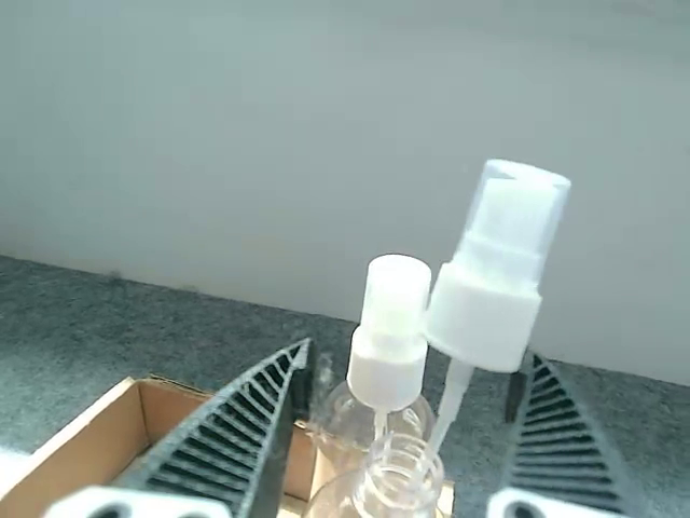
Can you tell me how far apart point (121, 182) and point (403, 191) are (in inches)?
7.91

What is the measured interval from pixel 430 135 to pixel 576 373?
19.0cm

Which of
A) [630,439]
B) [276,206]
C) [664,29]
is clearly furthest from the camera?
[276,206]

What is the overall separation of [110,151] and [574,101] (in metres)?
0.300

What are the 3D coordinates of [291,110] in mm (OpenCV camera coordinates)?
(-41, -93, 304)

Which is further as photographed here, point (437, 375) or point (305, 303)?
point (305, 303)

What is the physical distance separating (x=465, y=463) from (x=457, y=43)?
0.228m

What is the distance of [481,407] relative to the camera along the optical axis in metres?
0.294

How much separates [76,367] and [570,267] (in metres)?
0.311

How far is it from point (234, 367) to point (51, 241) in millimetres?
197

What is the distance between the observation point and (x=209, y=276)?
0.368m

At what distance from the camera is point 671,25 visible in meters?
0.251

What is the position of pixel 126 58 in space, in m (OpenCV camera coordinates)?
(-0.146, -0.127, 0.308)

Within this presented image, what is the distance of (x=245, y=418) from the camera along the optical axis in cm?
9.1

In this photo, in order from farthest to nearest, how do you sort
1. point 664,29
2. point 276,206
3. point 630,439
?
point 276,206 > point 630,439 > point 664,29

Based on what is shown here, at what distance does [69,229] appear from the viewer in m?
0.372

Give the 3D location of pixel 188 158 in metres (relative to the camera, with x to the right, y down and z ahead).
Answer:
(-0.115, -0.069, 0.330)

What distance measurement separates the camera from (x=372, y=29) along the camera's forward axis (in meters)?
0.277

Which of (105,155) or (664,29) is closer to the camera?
(664,29)

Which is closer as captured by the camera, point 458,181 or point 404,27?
point 404,27

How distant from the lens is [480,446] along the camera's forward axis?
26.6 centimetres

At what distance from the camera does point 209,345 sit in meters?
0.318

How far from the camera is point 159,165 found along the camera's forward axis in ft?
1.105
